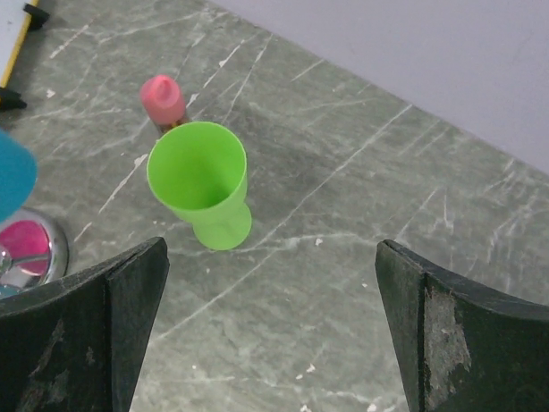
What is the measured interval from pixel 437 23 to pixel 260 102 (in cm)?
24.5

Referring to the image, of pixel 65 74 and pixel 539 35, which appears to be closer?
pixel 539 35

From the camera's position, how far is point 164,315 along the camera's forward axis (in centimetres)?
41.4

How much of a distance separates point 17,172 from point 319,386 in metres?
0.353

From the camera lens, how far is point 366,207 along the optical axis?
45.8 centimetres

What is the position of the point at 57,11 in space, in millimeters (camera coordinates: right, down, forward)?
(-345, -310, 561)

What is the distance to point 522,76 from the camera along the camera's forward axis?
383mm

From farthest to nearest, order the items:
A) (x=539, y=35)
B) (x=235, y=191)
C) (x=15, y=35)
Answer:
(x=15, y=35) → (x=539, y=35) → (x=235, y=191)

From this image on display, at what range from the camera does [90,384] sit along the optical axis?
90mm

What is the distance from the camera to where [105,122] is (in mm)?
497

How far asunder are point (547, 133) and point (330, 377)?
39.8cm

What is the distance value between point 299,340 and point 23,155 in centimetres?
32.2

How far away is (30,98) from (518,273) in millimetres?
704

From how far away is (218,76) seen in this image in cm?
52.4

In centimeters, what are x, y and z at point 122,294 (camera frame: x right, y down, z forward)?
(-4.6, 2.6, 10.6)

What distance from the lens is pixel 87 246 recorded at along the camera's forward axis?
0.440 m

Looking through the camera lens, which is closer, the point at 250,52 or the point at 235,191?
the point at 235,191

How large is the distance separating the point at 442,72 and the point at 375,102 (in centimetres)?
9.8

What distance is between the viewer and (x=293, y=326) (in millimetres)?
410

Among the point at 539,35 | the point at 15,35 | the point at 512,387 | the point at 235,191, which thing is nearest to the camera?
the point at 512,387

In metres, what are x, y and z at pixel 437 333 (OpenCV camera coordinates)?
(0.044, 0.034, 0.092)

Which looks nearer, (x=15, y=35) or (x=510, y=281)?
(x=510, y=281)

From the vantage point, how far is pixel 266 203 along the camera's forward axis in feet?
1.507
